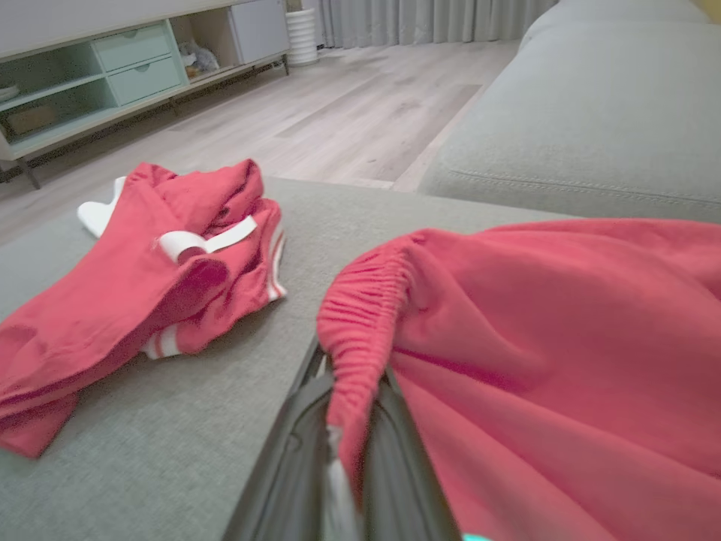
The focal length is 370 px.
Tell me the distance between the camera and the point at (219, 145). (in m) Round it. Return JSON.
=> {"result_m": 1.7}
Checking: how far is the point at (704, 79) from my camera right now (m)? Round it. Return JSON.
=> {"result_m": 0.5}
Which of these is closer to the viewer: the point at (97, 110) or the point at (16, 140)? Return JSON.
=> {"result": "point at (16, 140)"}
